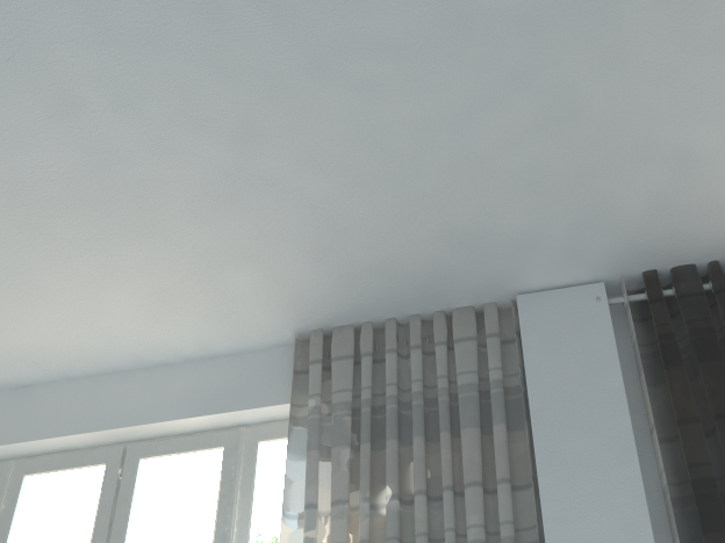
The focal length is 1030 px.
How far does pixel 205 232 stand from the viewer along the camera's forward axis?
4.09 meters

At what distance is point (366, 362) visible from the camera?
436cm

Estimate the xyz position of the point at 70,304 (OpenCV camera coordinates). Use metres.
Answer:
(-1.22, 0.14, 4.44)

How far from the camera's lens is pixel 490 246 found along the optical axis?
413 cm

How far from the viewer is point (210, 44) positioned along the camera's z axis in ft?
11.2

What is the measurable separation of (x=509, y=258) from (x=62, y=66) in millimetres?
1846

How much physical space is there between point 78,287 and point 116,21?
137cm

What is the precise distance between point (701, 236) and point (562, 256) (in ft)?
1.85

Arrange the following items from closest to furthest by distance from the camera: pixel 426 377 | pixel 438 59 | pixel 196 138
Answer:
pixel 438 59 → pixel 196 138 → pixel 426 377

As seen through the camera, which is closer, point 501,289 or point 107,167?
point 107,167

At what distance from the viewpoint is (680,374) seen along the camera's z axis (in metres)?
3.88

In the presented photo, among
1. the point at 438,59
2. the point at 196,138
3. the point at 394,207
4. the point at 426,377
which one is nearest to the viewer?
the point at 438,59

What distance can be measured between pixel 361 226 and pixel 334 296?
0.44 metres

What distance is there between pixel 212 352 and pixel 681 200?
215 centimetres

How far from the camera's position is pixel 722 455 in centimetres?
371

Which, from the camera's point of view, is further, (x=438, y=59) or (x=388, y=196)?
(x=388, y=196)

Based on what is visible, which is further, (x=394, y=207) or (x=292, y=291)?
(x=292, y=291)

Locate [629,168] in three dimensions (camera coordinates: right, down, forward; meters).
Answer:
(1.00, -0.39, 3.80)

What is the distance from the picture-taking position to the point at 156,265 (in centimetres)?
424

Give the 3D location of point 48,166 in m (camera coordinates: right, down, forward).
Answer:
(-1.14, -0.38, 3.84)

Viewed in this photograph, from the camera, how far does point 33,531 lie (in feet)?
14.6

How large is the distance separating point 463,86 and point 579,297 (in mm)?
1184

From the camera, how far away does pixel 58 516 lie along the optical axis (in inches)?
176
